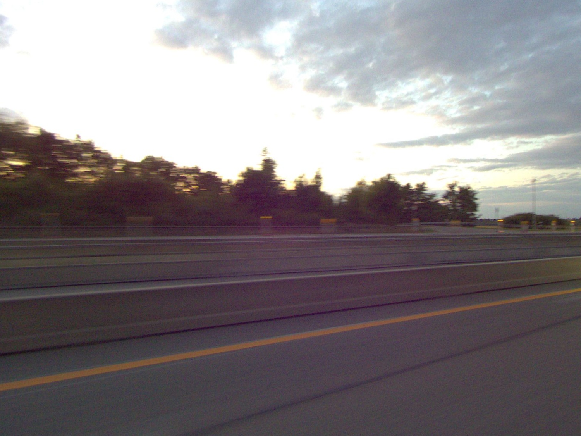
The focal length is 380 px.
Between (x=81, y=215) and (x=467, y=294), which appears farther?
(x=81, y=215)

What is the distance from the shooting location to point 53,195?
1129 inches

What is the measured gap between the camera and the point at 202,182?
5679cm

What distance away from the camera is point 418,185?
72410 millimetres

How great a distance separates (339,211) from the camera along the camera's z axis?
4437 cm

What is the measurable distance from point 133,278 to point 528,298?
8.03m

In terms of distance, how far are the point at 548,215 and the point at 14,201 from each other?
256 ft

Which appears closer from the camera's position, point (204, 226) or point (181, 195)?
point (204, 226)

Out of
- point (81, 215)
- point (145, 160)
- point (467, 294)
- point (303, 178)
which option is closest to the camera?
point (467, 294)

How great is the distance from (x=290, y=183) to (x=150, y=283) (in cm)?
3394

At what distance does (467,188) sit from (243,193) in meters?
42.4

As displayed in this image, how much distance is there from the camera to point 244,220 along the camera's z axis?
35582 mm

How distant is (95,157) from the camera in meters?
45.4

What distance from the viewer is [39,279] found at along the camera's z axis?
787 cm

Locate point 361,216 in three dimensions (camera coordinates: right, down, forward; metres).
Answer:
(8.50, -0.19, 45.23)

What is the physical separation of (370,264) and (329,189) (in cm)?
3744

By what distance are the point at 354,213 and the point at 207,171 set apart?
25.6m

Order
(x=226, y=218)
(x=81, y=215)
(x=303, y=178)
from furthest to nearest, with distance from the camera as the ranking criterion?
1. (x=303, y=178)
2. (x=226, y=218)
3. (x=81, y=215)

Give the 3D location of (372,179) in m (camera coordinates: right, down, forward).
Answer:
(12.08, -5.47, 56.38)

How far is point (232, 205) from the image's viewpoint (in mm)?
36309

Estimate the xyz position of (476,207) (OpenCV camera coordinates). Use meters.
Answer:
(30.79, -1.64, 63.11)

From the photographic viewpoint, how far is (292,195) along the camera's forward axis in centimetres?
4400

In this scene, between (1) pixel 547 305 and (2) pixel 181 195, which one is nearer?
(1) pixel 547 305
